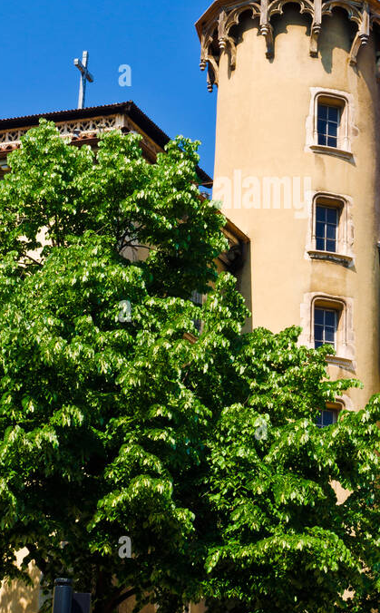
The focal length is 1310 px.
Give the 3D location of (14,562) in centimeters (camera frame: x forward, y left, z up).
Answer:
(2158, 281, -412)

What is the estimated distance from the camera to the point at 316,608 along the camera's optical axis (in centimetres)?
2065

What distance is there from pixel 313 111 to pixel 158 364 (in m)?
15.1

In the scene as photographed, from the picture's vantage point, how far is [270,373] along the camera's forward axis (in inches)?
877

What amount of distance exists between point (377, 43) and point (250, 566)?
62.7 feet

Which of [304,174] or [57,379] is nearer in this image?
[57,379]

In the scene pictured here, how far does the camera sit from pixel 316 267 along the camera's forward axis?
104ft

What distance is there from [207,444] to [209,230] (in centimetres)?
422

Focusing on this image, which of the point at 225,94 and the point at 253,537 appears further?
the point at 225,94

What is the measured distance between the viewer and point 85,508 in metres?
20.3

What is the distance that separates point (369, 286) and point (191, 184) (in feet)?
34.1

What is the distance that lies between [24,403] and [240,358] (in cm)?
470

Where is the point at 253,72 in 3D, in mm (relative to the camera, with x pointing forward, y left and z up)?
(33780, -1641, 6063)

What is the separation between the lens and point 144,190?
22.4 metres

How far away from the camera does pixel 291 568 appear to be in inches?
770

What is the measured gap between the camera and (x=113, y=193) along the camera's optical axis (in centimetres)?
2275

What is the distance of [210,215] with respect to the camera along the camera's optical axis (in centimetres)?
2323

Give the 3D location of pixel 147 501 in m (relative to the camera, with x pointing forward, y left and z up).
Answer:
(19.05, 0.61, -2.78)

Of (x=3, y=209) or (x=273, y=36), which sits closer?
(x=3, y=209)

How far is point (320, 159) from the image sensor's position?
3275 cm

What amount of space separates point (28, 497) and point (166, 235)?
17.8ft
